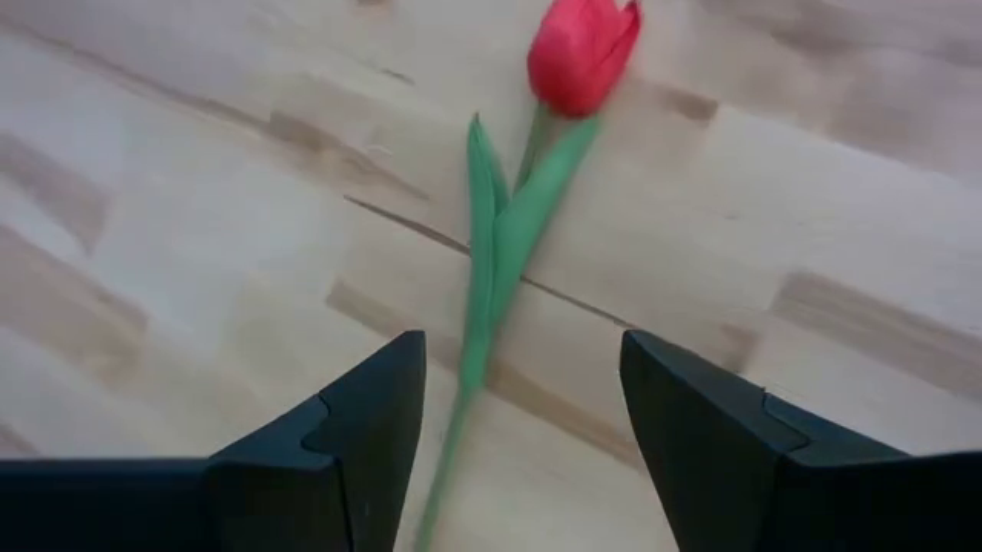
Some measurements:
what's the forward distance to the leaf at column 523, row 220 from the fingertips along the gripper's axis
0.091m
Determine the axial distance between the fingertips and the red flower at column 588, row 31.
0.089m
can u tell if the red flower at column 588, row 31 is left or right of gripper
right
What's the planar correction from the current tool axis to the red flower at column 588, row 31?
right by 0.023m, up by 0.073m
